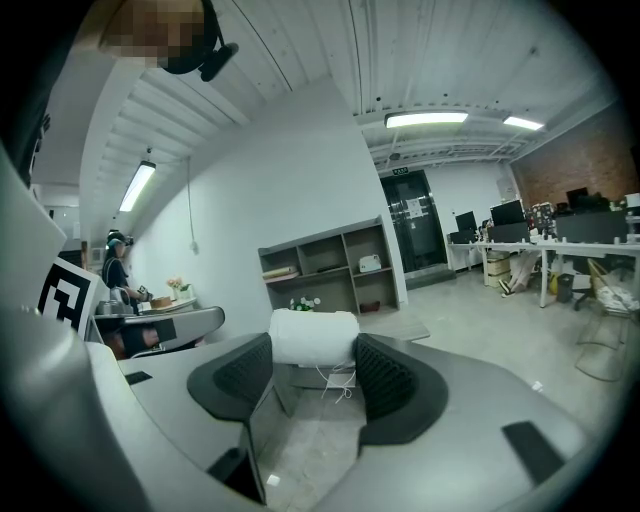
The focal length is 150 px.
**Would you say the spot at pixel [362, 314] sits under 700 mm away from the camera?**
nope

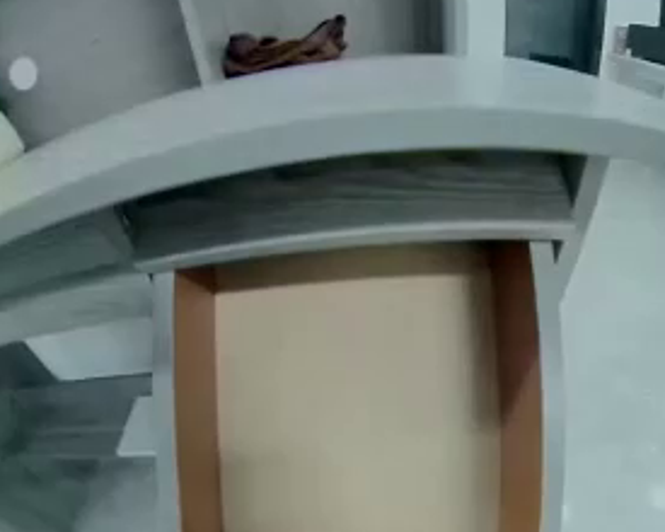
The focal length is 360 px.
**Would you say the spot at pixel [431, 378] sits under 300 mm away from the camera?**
yep

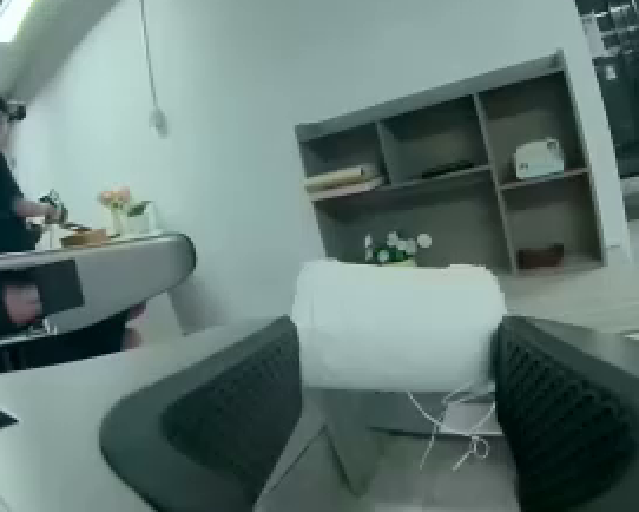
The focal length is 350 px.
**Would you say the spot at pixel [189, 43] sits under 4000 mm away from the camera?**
yep

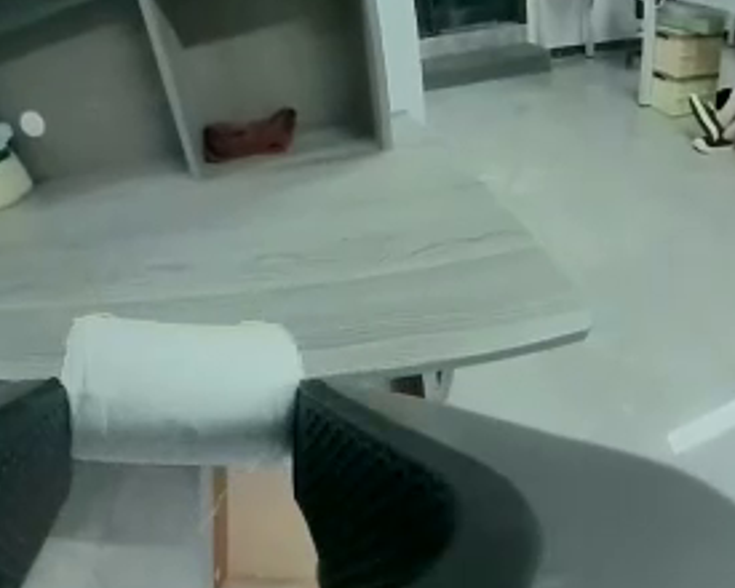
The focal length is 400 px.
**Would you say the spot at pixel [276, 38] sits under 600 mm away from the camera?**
yep

